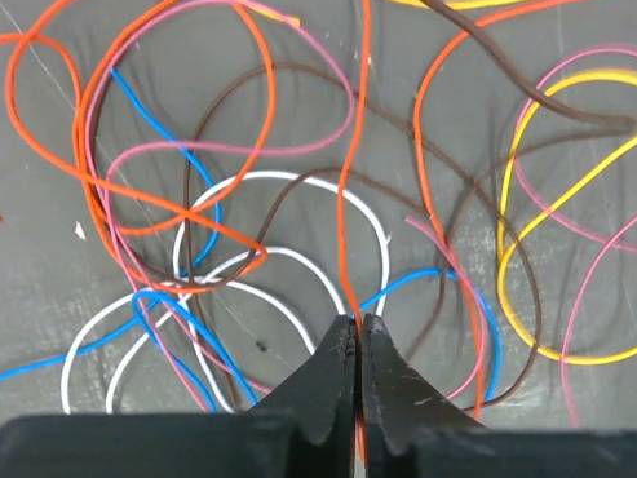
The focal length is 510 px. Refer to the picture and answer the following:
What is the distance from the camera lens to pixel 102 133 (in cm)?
18.9

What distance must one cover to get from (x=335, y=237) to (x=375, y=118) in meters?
0.046

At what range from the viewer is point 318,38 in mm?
183

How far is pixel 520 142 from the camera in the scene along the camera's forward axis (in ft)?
0.605

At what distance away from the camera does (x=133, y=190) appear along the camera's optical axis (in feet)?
0.625

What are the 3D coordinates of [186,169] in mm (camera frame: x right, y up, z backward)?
(-48, 25, -188)

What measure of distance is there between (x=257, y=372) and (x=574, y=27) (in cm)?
17.5

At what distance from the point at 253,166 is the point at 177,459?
0.530 ft

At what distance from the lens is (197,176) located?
18.9cm

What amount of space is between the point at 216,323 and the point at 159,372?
0.030 m

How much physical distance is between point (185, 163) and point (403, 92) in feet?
0.274

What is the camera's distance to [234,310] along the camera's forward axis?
19.4cm

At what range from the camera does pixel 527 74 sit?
7.16 inches

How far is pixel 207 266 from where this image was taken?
19.3 cm

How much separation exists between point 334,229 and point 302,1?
0.266 feet

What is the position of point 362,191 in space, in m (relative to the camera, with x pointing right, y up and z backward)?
(0.017, 0.017, -0.188)

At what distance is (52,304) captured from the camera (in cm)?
19.6

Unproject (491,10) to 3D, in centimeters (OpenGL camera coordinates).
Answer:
(6.2, 8.2, -18.0)
